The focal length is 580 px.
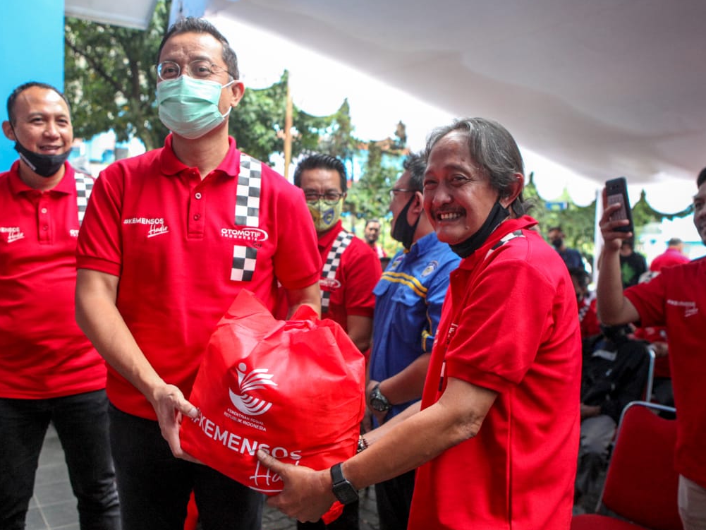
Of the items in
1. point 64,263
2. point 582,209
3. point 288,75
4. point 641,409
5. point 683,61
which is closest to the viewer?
point 64,263

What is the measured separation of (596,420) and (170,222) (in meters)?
3.66

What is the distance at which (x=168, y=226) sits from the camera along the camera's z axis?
1.69 meters

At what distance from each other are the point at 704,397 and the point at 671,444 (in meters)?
0.58

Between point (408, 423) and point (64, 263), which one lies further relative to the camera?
point (64, 263)

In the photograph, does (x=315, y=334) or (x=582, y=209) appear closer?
(x=315, y=334)

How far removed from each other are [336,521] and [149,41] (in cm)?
1067

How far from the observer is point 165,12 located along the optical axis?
10133 mm

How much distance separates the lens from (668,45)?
3.90 meters

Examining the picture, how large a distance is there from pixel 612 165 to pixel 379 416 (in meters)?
5.73

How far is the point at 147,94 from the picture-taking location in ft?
38.1

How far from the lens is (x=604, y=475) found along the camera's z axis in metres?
4.24

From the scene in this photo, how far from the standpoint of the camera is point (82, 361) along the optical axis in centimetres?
238

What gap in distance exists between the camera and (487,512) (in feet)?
4.36

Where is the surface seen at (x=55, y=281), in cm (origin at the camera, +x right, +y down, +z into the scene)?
(-124, 7, 241)

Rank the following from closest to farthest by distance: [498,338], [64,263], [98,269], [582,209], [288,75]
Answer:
[498,338] → [98,269] → [64,263] → [288,75] → [582,209]

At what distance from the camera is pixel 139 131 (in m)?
11.2

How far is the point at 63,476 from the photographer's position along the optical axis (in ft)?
14.1

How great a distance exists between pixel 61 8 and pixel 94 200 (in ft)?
9.97

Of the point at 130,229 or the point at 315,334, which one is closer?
the point at 315,334

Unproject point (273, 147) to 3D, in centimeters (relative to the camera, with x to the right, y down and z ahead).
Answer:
(-164, -242, 1196)

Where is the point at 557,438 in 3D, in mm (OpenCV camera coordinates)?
(490, 416, 1393)

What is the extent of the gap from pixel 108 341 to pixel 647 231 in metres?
19.3
